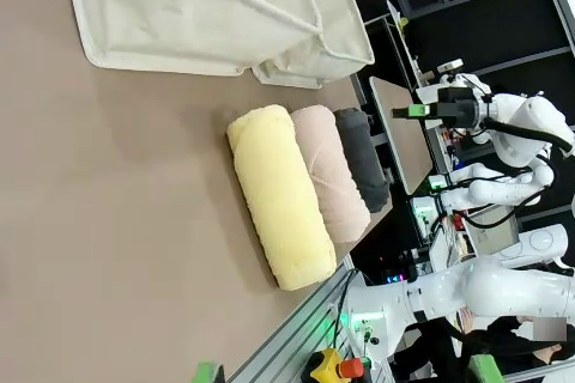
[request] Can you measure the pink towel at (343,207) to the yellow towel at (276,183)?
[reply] 19.6 cm
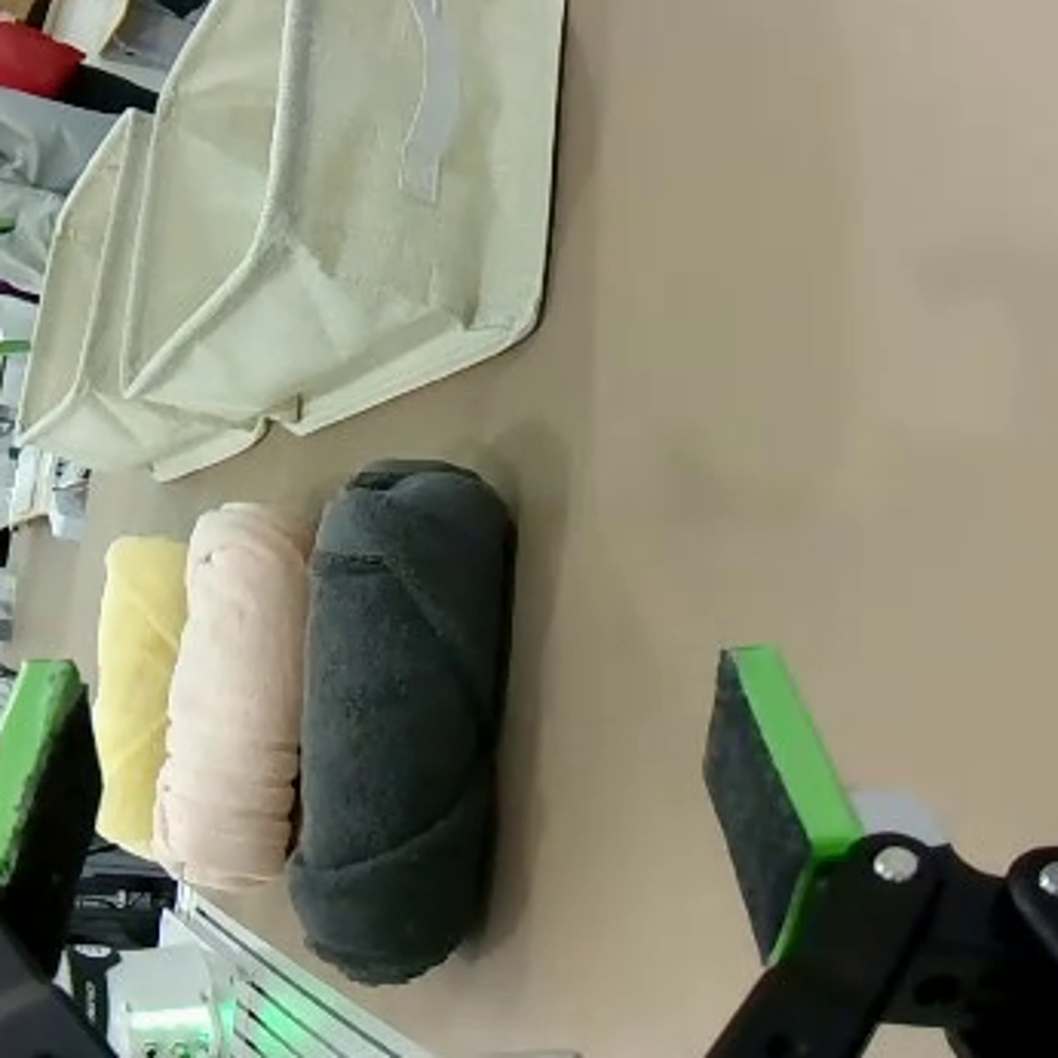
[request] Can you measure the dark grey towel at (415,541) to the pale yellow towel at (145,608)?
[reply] 38.0 cm
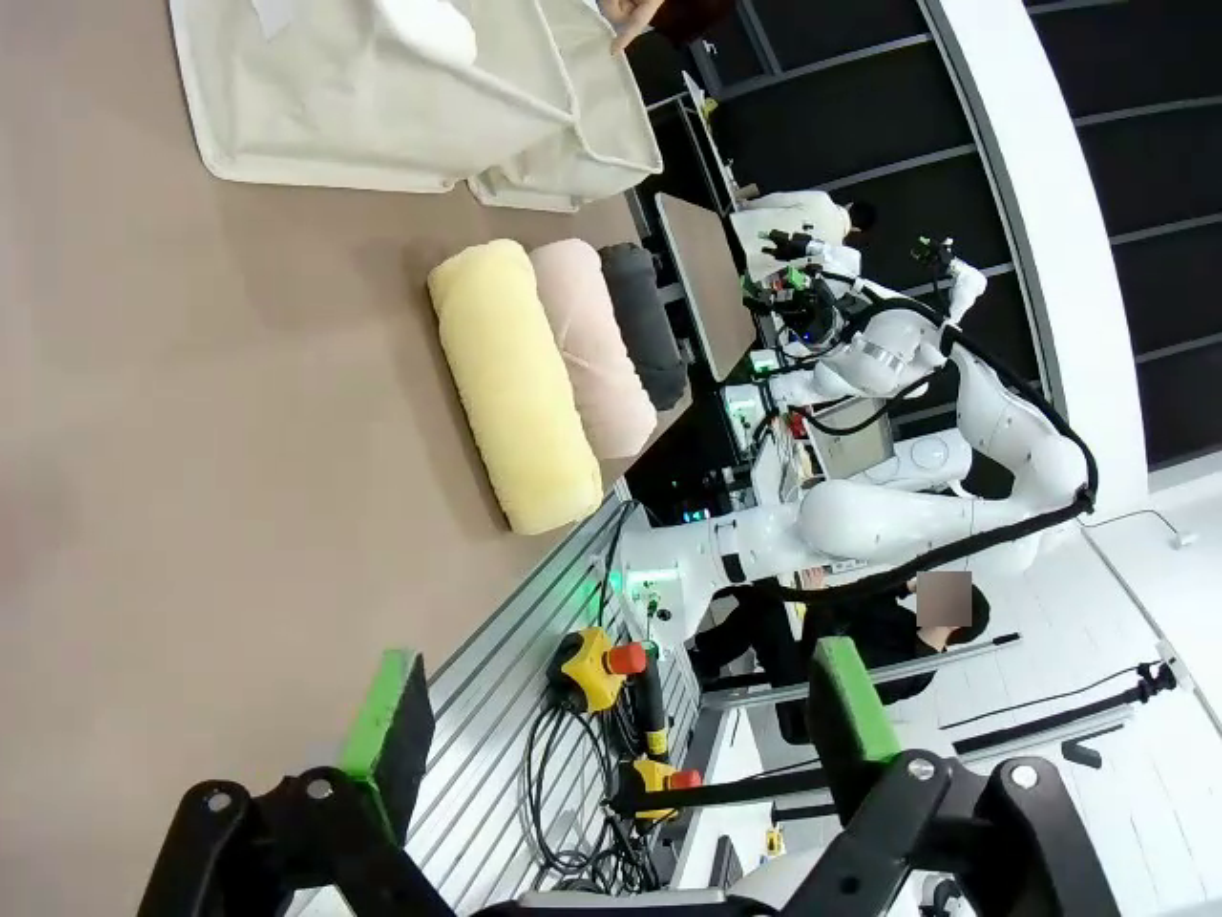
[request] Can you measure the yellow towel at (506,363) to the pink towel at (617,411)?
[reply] 20.2 cm
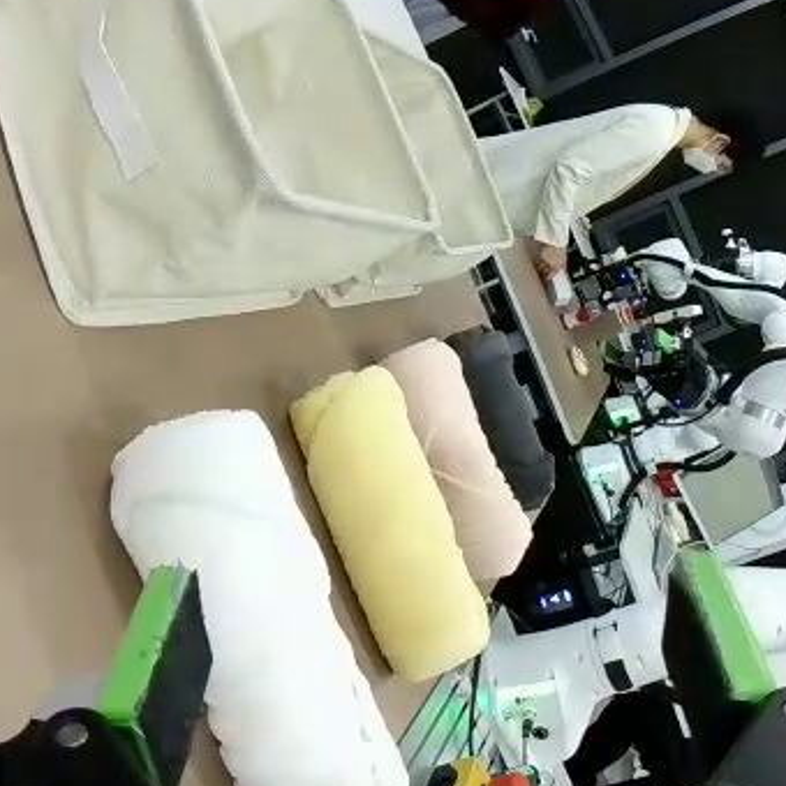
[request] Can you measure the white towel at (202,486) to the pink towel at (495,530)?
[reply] 41.1 cm
